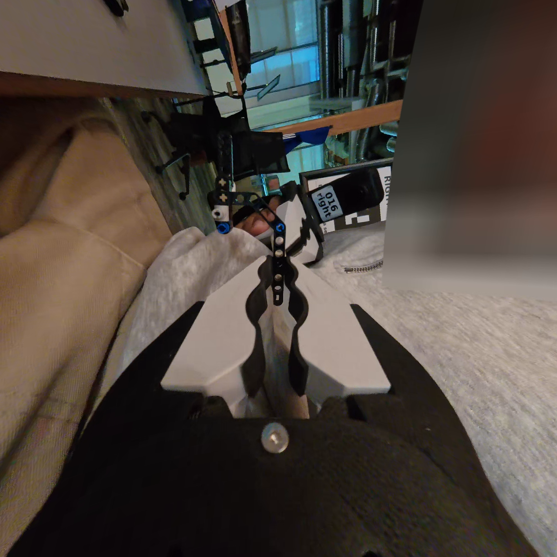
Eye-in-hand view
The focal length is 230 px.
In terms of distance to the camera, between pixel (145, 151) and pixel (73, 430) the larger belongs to pixel (145, 151).
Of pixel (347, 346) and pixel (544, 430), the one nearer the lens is pixel (347, 346).
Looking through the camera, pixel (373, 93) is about 3379 mm away.
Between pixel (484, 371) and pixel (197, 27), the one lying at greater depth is pixel (197, 27).
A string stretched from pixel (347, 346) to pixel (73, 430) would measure 125 mm.
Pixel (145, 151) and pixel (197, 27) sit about 4262 mm from each other.
